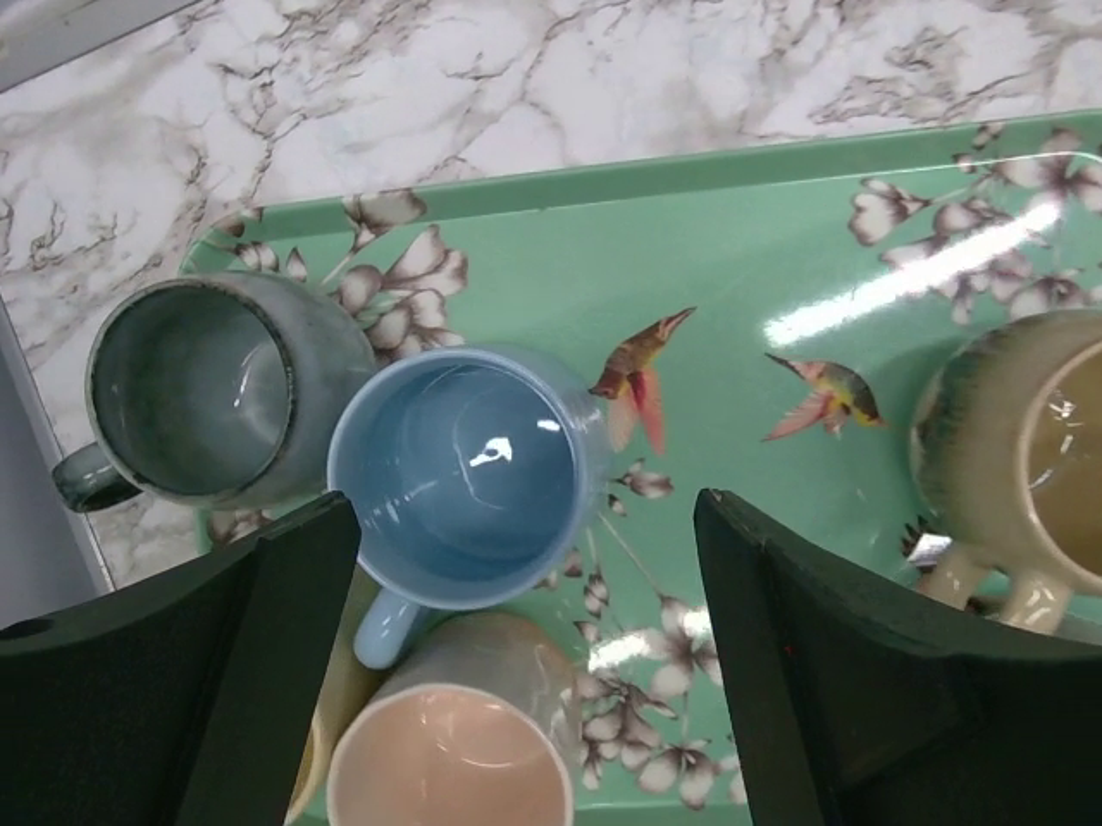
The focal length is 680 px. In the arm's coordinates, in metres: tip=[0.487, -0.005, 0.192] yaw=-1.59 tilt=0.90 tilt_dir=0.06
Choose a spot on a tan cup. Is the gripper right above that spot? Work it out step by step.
Tan cup: pixel (1008, 420)
Where the gripper would land: (571, 468)
Offset right in the image ≈ 0.146 m
Offset up in the image ≈ 0.019 m
Image right, in the arm's axes = (cos(yaw), sin(yaw)) = (cos(-1.59), sin(-1.59)) = (-0.019, -1.000)
Image up, in the arm's axes = (-sin(yaw), cos(yaw)) = (1.000, -0.019)
Move = offset right * image right + offset up * image up = 0.146 * (-0.019, -1.000) + 0.019 * (1.000, -0.019) = (0.016, -0.146) m
Target = tip + move = (0.487, -0.005) + (0.016, -0.146) = (0.503, -0.151) m
Distance to move = sqrt(0.016^2 + (-0.146)^2) = 0.147 m
Lined up (within 0.02 m)? 0.147 >= 0.02, so no
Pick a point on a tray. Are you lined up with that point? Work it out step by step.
Tray: pixel (863, 253)
Where the gripper would land: (571, 468)
Offset right in the image ≈ 0.130 m
Offset up in the image ≈ 0.095 m
Image right, in the arm's axes = (cos(yaw), sin(yaw)) = (cos(-1.59), sin(-1.59)) = (-0.019, -1.000)
Image up, in the arm's axes = (-sin(yaw), cos(yaw)) = (1.000, -0.019)
Move = offset right * image right + offset up * image up = 0.130 * (-0.019, -1.000) + 0.095 * (1.000, -0.019) = (0.093, -0.132) m
Target = tip + move = (0.487, -0.005) + (0.093, -0.132) = (0.580, -0.137) m
Distance to move = sqrt(0.093^2 + (-0.132)^2) = 0.161 m
Lined up (within 0.02 m)? 0.161 >= 0.02, so no
